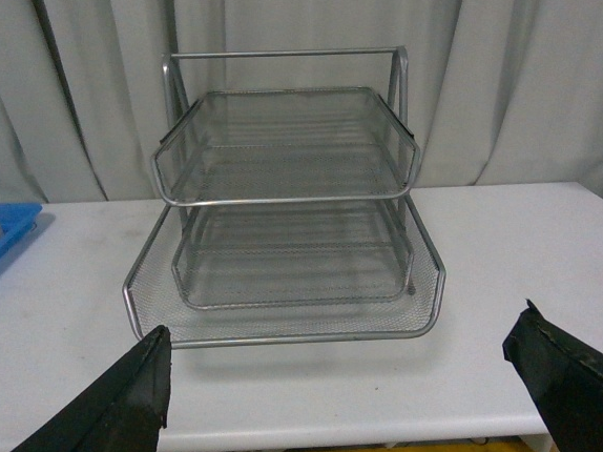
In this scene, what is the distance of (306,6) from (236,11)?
9.6 cm

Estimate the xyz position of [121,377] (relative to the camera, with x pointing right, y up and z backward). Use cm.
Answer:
(-3.4, -2.9, -7.7)

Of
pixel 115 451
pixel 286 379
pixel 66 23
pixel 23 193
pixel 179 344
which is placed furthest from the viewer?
pixel 23 193

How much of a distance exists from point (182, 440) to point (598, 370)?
0.355 m

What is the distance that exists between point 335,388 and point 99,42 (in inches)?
22.08

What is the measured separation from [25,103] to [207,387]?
1.692ft

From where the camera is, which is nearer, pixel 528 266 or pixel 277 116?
pixel 528 266

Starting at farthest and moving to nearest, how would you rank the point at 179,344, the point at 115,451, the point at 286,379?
the point at 286,379 > the point at 179,344 > the point at 115,451

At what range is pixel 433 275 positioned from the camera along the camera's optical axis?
32.8 cm

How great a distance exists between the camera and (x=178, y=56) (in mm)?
570

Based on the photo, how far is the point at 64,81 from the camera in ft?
2.050

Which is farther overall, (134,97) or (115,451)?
(134,97)

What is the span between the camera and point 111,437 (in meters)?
0.071

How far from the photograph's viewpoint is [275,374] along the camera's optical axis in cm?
41.7

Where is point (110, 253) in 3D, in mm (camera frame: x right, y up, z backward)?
(-280, -41, -606)

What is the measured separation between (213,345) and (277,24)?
471 millimetres

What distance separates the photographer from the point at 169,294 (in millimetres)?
384

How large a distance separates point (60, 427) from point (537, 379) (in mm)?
95

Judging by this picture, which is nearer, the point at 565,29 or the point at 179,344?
the point at 179,344

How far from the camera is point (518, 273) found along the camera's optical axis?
1.846 ft

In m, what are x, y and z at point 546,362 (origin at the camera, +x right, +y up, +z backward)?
(0.052, -0.029, -0.088)

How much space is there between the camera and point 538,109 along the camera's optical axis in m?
0.671

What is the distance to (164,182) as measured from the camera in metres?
0.387
